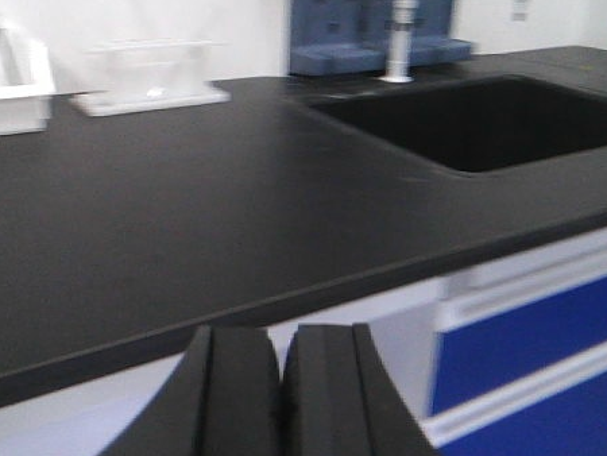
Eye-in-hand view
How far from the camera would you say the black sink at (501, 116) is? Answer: 50.9in
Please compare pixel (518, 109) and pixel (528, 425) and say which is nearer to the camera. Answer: pixel (528, 425)
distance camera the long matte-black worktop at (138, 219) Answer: 24.2in
